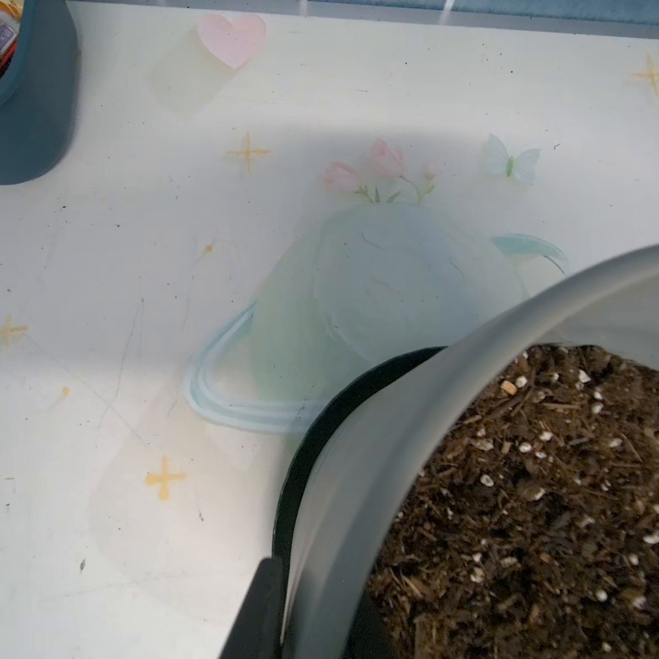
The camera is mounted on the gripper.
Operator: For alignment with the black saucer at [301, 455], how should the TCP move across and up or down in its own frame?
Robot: left: 0.3 centimetres / down: 6.6 centimetres
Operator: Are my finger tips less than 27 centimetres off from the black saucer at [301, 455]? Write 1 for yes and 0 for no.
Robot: 1
